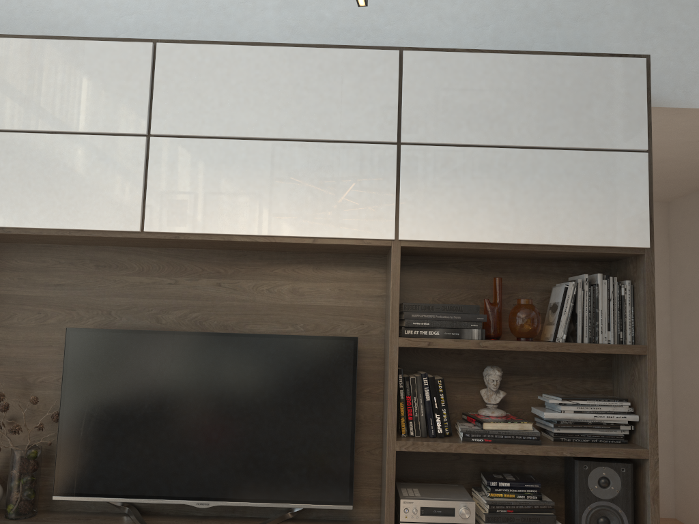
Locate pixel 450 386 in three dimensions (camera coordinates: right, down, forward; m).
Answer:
(0.44, 0.54, 2.64)

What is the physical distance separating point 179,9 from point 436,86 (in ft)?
4.26

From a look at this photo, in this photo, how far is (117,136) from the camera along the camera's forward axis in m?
2.41

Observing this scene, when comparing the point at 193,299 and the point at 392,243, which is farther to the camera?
the point at 193,299

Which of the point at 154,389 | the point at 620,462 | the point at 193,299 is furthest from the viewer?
the point at 193,299

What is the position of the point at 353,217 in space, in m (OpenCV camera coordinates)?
(0.02, -0.17, 2.38)

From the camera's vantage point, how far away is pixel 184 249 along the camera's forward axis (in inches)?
106

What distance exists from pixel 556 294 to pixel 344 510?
129 cm

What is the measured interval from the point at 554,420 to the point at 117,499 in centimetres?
179

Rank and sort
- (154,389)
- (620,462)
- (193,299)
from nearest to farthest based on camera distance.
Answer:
(620,462), (154,389), (193,299)

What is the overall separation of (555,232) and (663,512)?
3.31 metres

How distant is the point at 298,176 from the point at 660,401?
367 cm

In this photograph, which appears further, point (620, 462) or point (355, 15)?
point (355, 15)

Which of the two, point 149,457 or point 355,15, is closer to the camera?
point 149,457

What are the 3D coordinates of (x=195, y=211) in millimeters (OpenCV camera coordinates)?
(-605, -200, 2381)

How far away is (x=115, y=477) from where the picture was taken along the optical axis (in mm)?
2464

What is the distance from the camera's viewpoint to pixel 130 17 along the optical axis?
2.83 meters

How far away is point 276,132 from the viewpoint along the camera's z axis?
241 centimetres

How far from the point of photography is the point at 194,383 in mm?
2506

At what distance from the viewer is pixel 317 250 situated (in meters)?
2.59

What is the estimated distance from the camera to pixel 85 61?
8.02 feet

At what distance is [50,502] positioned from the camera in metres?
2.59

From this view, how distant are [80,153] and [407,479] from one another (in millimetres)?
1907
